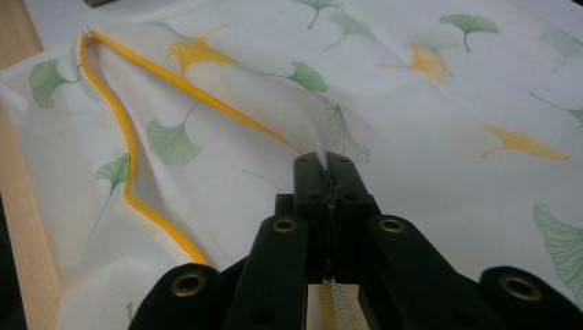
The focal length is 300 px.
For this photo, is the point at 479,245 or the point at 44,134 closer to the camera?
point at 479,245
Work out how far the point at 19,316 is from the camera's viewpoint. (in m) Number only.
0.18
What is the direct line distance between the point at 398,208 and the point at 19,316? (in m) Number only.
0.25
